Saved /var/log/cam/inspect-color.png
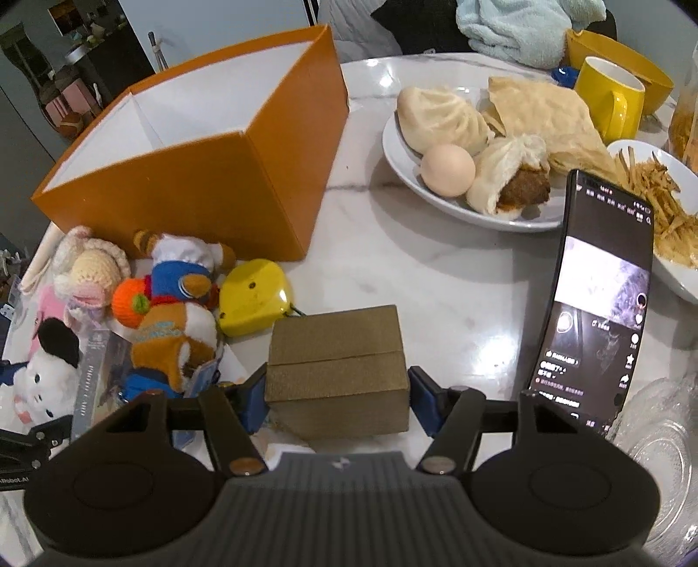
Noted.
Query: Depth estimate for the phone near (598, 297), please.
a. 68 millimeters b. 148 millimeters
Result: b.
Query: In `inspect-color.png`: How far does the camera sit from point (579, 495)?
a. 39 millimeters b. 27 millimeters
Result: a.
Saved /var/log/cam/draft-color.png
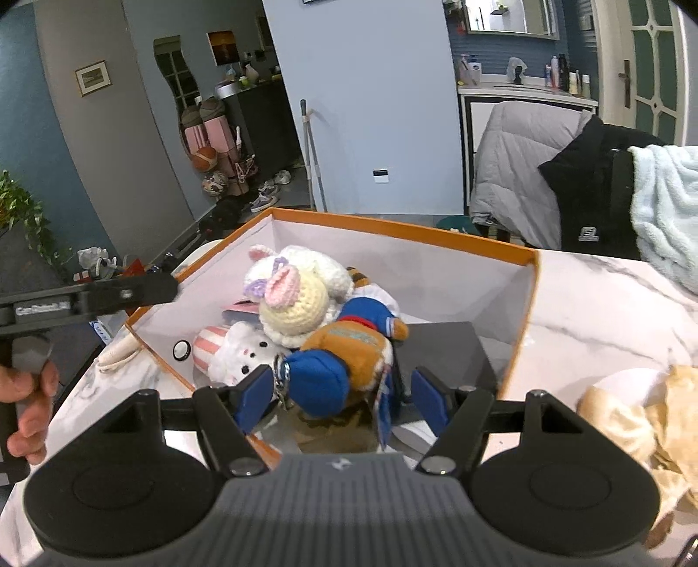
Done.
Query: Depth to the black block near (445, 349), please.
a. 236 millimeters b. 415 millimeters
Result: a.
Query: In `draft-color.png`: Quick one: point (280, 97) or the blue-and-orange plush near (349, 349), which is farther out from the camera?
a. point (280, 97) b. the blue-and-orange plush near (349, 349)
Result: a.
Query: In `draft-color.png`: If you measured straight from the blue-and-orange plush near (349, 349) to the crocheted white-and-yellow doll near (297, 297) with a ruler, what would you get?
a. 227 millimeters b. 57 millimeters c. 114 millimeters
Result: b.
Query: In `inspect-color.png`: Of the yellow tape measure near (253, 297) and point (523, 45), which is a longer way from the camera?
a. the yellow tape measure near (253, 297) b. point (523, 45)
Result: b.
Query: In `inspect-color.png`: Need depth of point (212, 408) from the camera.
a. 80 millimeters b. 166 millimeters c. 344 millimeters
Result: a.
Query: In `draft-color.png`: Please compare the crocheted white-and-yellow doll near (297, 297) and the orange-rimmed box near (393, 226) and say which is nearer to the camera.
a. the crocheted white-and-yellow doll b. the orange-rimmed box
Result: a.
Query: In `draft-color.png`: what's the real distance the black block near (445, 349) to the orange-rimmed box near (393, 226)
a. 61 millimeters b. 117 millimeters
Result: b.
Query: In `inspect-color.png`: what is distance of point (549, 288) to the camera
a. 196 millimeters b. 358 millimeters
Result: a.
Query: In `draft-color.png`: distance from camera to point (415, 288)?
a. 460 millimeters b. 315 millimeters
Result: b.
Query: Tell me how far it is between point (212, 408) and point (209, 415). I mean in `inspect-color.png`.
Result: 4 millimeters
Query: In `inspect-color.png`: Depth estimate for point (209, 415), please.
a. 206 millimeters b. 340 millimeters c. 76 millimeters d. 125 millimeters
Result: c.
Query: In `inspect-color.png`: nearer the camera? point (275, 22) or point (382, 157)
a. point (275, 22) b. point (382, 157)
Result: b.
